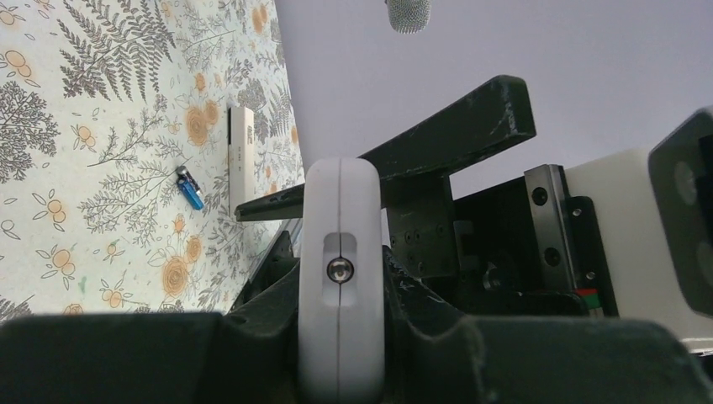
Q: Depth estimate for the point at (325, 176), please. I need it in m. Just the number.
A: 0.078
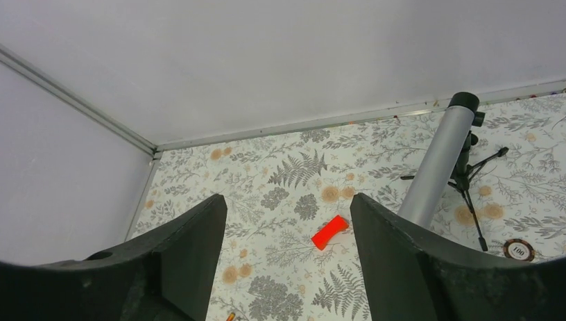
Q: Depth estimate for the point at (143, 292), please. I need it in m. Just the number.
A: 0.069
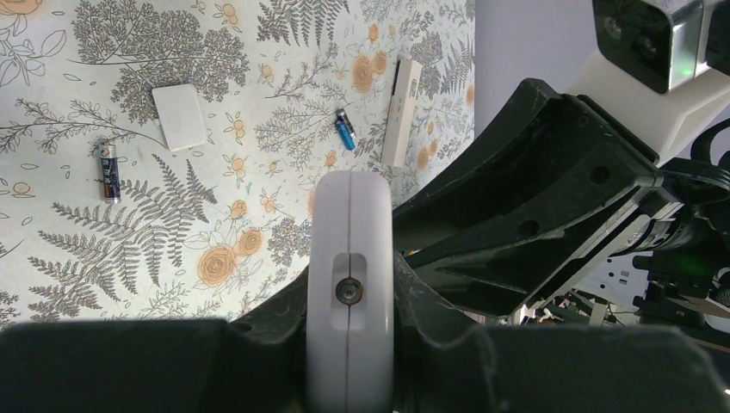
Q: Depth estimate for the point at (152, 352), please. I need it in m. Just the number.
A: 0.032
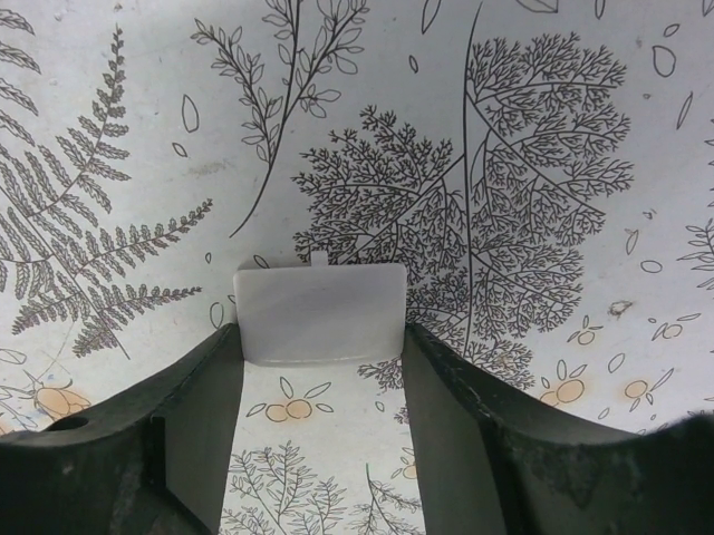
Q: Depth estimate for the point at (617, 65), please. I need it in m. Just the number.
A: 0.117
